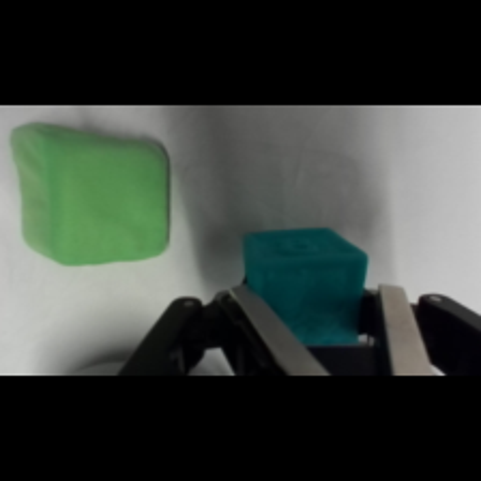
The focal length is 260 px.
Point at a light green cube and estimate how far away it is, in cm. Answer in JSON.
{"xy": [95, 194], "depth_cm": 14.2}
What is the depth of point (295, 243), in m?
0.133
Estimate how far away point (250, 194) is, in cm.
17.9
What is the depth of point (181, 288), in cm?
19.6
